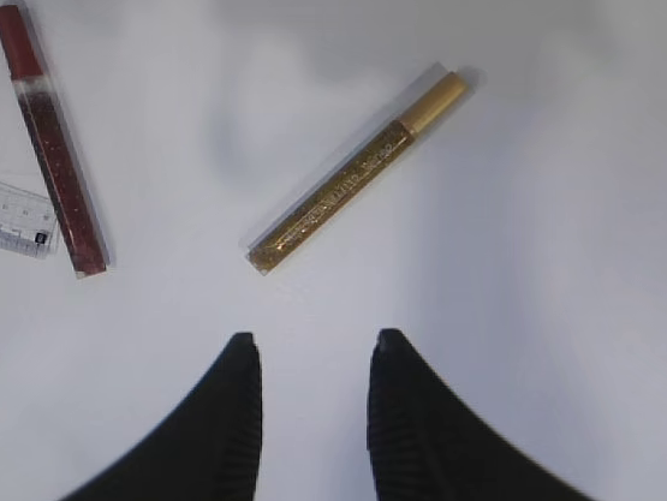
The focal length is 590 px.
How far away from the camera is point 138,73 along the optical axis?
277 millimetres

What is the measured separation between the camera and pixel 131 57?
0.28m

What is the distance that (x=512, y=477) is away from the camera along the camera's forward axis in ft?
0.23

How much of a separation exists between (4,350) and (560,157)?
30.0cm

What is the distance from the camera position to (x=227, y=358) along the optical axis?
104mm

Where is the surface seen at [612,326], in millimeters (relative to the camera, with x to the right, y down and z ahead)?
(138, 37, 300)

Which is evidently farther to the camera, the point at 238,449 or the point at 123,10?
the point at 123,10

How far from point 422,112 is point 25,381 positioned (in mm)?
251

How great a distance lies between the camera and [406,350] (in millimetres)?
109

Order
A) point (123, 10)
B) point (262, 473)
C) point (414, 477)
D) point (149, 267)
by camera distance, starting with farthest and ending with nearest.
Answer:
point (262, 473)
point (149, 267)
point (123, 10)
point (414, 477)

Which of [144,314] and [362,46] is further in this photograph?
[144,314]

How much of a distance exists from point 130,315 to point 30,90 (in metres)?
0.12

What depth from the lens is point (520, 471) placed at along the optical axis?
0.241 ft

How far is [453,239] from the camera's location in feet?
0.96

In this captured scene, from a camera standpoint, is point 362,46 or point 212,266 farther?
point 212,266

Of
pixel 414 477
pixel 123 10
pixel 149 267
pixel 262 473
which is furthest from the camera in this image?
pixel 262 473

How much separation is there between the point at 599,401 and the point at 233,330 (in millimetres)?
190

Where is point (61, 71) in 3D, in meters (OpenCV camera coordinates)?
(-0.130, -0.086, 0.278)

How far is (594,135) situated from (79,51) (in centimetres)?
24.5

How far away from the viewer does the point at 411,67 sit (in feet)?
0.89

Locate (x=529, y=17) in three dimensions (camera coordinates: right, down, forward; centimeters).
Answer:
(8.8, -10.5, 26.5)

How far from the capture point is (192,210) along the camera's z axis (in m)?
0.29

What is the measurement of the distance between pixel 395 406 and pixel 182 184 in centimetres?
22.2
